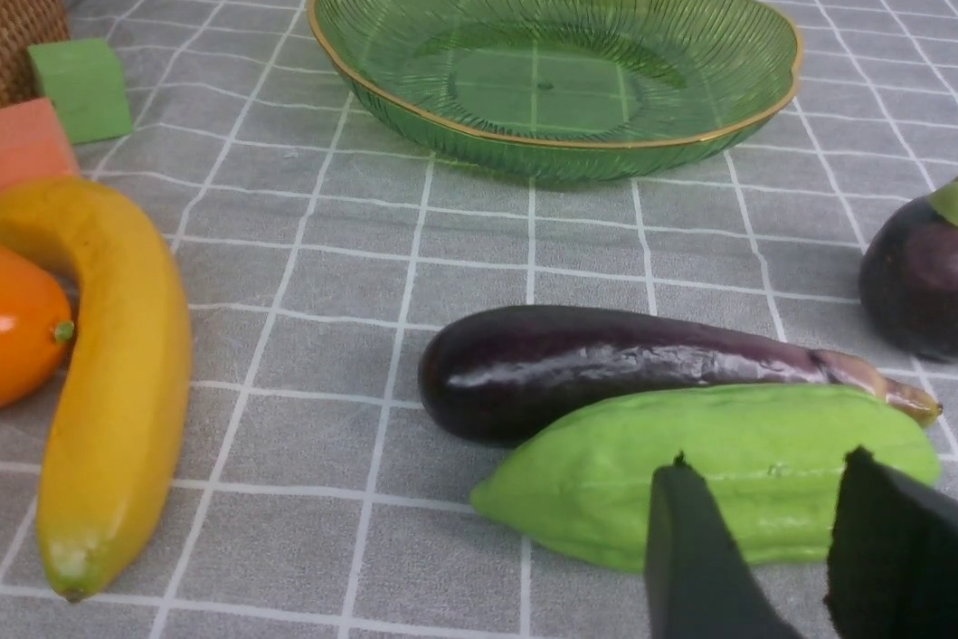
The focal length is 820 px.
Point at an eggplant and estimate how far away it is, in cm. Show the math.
Position in the image: (606, 363)
Endpoints: (418, 381), (861, 359)
Span in pixels = √((861 - 418)² + (381 - 359)²) = 444 px
True span ≈ 13.9 cm
Distance = focal length · true span / span in pixels = 820 · 13.9 / 444 = 25.7 cm
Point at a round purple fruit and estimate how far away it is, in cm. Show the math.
Position in the image: (936, 287)
Endpoints: (935, 191), (935, 359)
Span in pixels = 359 - 191 = 168 px
True span ≈ 6.1 cm
Distance = focal length · true span / span in pixels = 820 · 6.1 / 168 = 29.8 cm
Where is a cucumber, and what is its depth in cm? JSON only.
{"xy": [606, 467], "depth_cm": 21.2}
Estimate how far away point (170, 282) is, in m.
0.269
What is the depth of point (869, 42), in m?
0.514
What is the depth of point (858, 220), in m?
0.375
